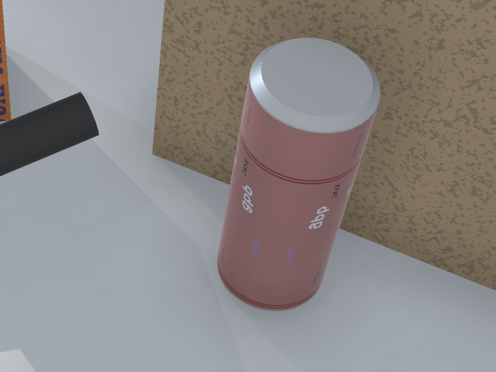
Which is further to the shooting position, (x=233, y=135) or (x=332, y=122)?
(x=233, y=135)

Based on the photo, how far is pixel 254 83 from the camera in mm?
395

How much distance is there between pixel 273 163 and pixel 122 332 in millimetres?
121

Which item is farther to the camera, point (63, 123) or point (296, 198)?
point (63, 123)

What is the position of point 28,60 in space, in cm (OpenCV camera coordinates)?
(-12.5, -7.2, 57.4)

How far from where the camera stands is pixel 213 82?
0.485 metres

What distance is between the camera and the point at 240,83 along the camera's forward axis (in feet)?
1.568

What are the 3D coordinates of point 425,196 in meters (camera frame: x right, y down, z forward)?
(0.085, 0.005, 0.483)

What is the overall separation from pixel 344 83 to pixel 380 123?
68 millimetres

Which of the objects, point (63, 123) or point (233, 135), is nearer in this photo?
point (63, 123)

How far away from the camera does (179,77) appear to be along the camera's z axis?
49.1cm

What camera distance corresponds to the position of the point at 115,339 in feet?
1.522

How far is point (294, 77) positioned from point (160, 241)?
0.142m

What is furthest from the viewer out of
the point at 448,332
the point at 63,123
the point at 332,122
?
the point at 448,332

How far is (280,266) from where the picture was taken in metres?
0.452

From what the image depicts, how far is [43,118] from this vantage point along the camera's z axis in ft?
1.476

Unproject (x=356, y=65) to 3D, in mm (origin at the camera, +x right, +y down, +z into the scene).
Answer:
(44, -49, 406)

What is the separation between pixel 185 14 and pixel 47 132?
0.083 metres

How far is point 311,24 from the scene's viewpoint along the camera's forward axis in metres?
0.437

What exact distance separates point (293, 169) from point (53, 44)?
0.779ft

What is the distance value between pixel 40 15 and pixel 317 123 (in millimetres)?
274

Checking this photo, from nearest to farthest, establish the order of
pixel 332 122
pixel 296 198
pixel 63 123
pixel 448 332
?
pixel 332 122
pixel 296 198
pixel 63 123
pixel 448 332

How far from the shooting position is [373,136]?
0.469 metres
